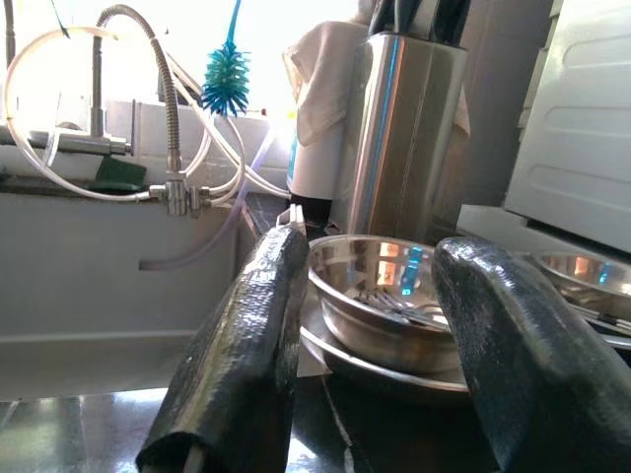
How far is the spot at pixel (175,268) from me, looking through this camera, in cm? 59.0 cm
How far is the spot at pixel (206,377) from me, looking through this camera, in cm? 5.5 cm
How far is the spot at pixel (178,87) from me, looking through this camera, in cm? 52.3 cm
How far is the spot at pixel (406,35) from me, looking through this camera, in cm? 41.9 cm
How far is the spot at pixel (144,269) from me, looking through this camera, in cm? 57.7 cm
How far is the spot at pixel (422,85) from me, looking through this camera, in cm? 43.6 cm
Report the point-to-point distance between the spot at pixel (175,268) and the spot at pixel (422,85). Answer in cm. 42.6 cm
